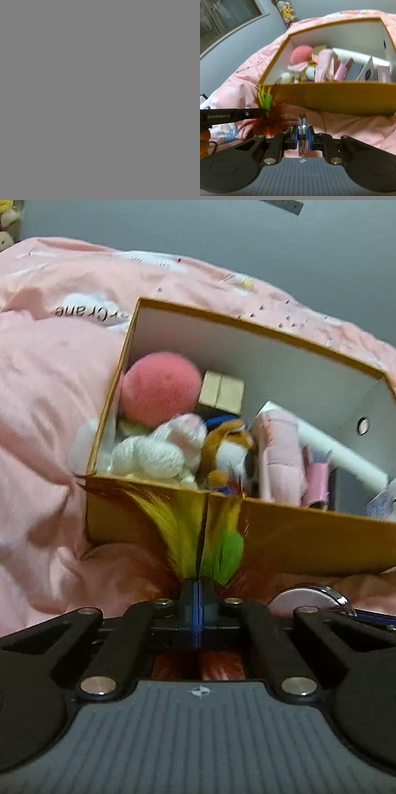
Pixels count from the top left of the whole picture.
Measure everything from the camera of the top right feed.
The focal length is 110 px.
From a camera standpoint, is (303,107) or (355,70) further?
(303,107)

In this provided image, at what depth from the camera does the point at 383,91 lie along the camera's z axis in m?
0.117

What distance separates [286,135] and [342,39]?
306 mm

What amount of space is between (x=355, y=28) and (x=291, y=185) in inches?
12.99

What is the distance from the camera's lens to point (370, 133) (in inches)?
6.33

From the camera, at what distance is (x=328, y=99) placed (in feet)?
0.642

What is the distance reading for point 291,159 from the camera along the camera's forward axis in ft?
0.185

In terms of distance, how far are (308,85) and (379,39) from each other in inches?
9.55

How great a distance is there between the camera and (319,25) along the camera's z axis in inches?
10.56

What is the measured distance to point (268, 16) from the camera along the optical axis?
1566mm

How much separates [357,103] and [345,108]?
3.5cm

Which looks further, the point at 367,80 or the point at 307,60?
the point at 307,60

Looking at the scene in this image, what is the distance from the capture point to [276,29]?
172.0cm

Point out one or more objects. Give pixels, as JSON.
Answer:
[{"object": "mirror", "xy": [302, 135]}]

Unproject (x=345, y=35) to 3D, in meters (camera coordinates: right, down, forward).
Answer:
(0.128, -0.176, 0.262)

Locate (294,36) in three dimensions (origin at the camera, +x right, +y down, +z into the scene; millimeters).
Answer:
(-14, -204, 337)

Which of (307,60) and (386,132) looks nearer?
(386,132)

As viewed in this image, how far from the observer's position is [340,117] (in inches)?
8.74
